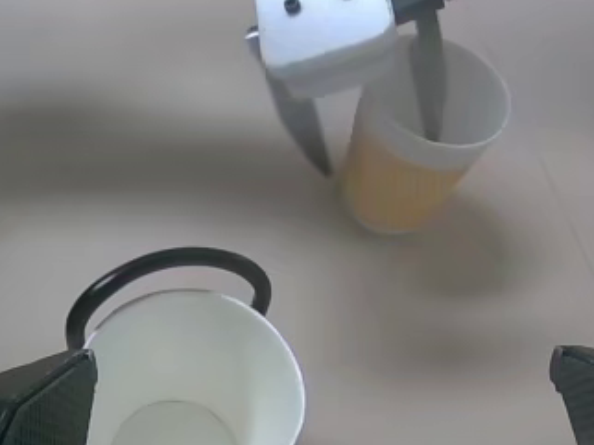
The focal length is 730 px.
Query: Camera distance of point (54,427)?
Result: 8.1 centimetres
Query: Give a pixel on the tan paper cup, and its distance along the optical axis in cm.
Result: (399,181), 36.2 centimetres
